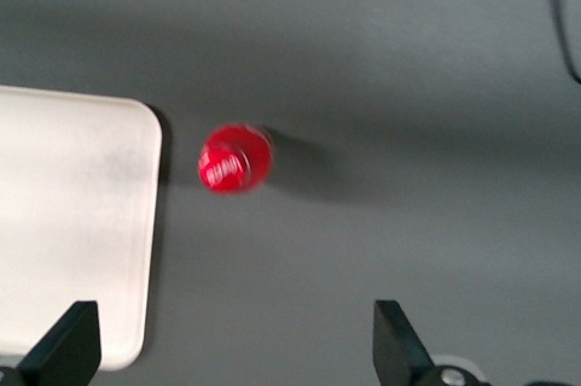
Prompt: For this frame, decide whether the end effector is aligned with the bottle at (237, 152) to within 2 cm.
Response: no

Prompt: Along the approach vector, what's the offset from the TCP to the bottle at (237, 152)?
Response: 17.9 cm

